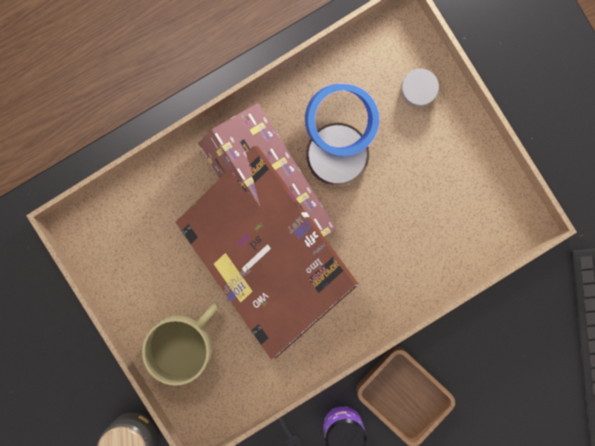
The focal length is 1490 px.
Kindly provide the distance between the book @ [266, 255] and the spot at [509, 254].
=> 34 centimeters
Straight-line distance, the cylinder @ [419, 88] to the can @ [343, 428]?
=> 46 centimeters
Identify the one closer to the camera: the book @ [266, 255] or the spot at [298, 14].
=> the book @ [266, 255]
